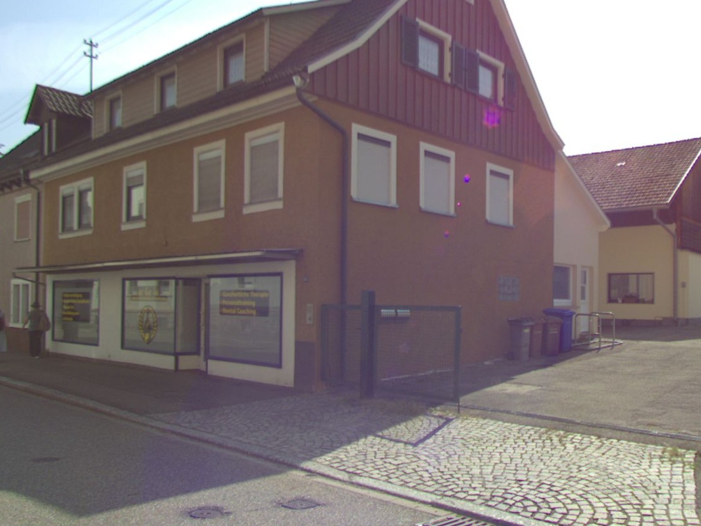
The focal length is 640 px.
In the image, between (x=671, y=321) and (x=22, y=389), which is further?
(x=671, y=321)

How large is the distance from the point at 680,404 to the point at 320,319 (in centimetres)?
588

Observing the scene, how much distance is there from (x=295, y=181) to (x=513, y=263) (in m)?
6.50

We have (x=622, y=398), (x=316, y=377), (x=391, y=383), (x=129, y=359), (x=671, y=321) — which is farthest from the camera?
(x=671, y=321)

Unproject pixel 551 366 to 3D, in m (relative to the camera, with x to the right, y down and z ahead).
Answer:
(4.43, 2.21, 13.58)

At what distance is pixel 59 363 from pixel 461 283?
37.6ft

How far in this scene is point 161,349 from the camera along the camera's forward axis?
1514cm

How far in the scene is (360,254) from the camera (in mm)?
11865

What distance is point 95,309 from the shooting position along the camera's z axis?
1727 centimetres

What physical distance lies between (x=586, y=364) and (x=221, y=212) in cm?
845

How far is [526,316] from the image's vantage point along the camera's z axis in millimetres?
15882

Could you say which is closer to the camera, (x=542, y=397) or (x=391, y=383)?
(x=542, y=397)

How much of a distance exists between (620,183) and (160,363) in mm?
20173

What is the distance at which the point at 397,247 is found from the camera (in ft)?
41.2

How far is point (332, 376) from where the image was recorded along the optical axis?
11.3 meters

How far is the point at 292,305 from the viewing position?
11536 mm

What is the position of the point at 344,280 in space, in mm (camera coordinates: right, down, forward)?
(-95, 297, 11375)

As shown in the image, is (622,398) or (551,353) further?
(551,353)

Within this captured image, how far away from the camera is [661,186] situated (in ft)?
79.8

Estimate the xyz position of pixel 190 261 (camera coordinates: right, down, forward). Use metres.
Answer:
(-2.99, -0.01, 12.41)

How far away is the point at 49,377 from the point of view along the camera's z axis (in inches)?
590

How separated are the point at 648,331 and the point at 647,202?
4.89m

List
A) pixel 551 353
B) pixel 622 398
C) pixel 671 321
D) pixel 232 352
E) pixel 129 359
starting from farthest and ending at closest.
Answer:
1. pixel 671 321
2. pixel 129 359
3. pixel 551 353
4. pixel 232 352
5. pixel 622 398
